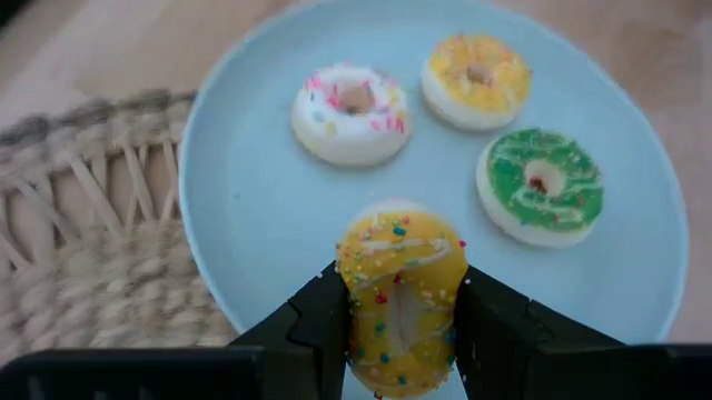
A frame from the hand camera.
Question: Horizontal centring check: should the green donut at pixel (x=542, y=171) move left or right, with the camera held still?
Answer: left

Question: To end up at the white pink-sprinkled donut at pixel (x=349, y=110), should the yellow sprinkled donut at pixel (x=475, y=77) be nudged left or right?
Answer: left

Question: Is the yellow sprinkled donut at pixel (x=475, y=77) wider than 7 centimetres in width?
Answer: no

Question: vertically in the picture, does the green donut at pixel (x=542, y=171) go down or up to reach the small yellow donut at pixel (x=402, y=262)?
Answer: down

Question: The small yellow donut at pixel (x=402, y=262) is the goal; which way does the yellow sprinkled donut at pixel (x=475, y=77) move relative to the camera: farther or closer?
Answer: closer

